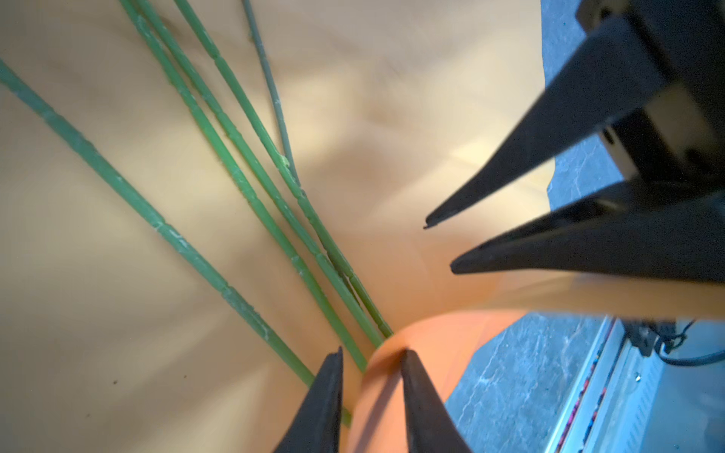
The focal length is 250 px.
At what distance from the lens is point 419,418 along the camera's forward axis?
0.209 ft

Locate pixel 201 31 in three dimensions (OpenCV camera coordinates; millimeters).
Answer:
(-87, -94, 133)

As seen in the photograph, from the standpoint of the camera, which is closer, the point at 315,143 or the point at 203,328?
the point at 203,328

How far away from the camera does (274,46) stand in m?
0.150

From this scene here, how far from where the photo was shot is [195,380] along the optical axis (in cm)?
11.7

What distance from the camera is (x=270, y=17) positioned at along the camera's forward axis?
150 mm

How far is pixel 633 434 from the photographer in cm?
28.1

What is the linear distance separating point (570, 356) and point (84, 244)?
36.5cm

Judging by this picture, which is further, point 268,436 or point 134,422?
point 268,436

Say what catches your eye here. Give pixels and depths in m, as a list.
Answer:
- stems (242,184): 0.132 m

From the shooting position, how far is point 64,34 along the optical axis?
0.110 metres

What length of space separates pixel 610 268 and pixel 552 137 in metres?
0.040

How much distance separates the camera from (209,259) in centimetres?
12.4

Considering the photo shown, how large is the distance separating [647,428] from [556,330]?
0.200 meters

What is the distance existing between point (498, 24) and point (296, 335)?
1.046ft

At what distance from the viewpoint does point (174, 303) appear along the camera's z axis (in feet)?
0.382

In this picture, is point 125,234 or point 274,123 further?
point 274,123

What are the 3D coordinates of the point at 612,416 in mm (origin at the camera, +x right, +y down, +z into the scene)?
(257, 191, 266)
